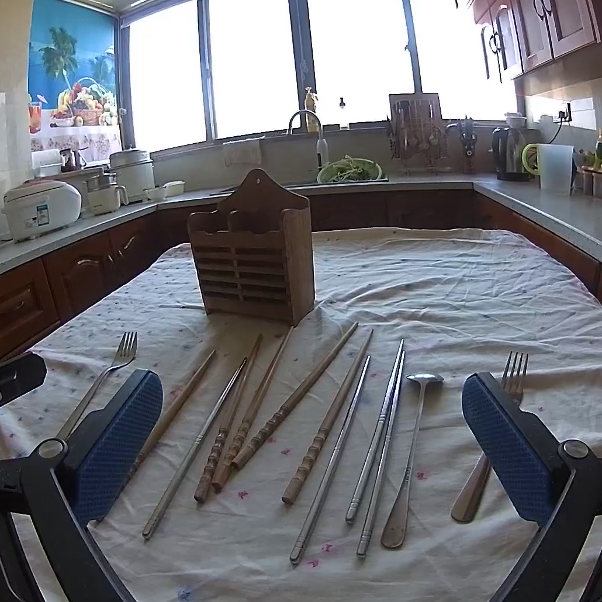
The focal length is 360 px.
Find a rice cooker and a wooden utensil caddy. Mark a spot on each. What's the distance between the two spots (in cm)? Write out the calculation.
Rice cooker: at (38, 208), depth ≈ 110.4 cm
Wooden utensil caddy: at (252, 248), depth ≈ 42.0 cm
Difference across the image ≈ 102.1 cm
Depth difference = 110.4 − 42.0 = 68.4 cm
Straight-line distance = √(difference across the image² + depth difference²) = √(102.1² + 68.4²) = 122.9 cm
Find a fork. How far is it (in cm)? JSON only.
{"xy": [515, 369], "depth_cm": 28.3}
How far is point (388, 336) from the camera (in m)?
0.384
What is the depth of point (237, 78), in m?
2.085
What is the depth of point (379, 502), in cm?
18.7
